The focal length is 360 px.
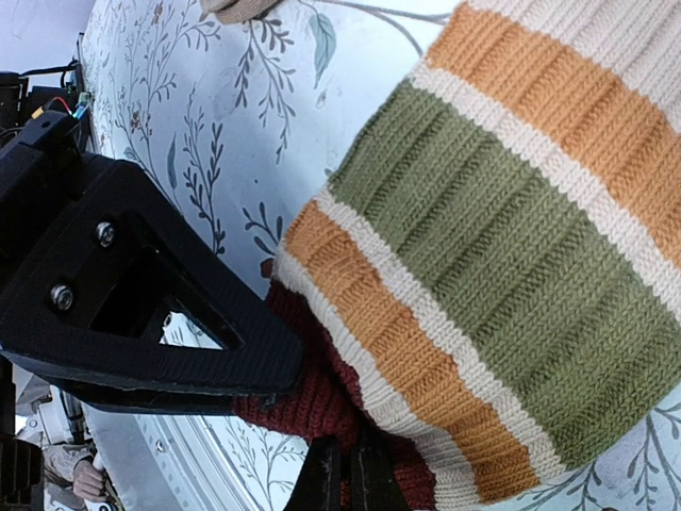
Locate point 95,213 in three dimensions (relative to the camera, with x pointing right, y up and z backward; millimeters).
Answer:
(-65, 10, -81)

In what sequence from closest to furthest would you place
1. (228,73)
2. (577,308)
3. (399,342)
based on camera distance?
(577,308), (399,342), (228,73)

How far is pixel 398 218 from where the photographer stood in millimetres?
76

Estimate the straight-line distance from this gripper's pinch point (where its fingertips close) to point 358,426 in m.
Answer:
0.012

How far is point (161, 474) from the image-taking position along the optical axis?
23.0 cm

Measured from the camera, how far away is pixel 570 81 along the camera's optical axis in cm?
5.1

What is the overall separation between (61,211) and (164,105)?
117mm

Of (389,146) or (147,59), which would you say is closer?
(389,146)

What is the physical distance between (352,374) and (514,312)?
0.041m

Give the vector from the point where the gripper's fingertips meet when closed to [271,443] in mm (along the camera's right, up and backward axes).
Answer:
(-29, -24, -36)

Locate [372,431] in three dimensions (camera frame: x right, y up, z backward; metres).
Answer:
(0.008, -0.045, -0.084)

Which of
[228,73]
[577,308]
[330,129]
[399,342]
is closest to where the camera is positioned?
[577,308]

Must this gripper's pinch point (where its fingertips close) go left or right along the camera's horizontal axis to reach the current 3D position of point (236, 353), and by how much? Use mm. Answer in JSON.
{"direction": "left", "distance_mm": 27}

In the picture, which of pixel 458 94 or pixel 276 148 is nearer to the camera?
pixel 458 94

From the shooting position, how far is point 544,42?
52 mm

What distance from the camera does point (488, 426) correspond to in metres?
0.066

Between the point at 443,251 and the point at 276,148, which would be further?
the point at 276,148

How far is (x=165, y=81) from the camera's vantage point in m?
0.170

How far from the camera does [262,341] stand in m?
0.088

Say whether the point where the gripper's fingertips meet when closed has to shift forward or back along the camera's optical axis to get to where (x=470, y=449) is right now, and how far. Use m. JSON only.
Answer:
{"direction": "back", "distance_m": 0.023}

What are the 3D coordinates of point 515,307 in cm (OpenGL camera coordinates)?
(3.2, -1.0, -6.1)

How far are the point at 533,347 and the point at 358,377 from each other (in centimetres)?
4.2

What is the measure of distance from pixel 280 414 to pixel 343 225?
0.179 ft

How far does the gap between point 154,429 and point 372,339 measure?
226mm

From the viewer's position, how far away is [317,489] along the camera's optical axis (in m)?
0.063

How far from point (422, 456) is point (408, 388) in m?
0.025

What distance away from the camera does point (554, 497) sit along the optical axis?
0.064m
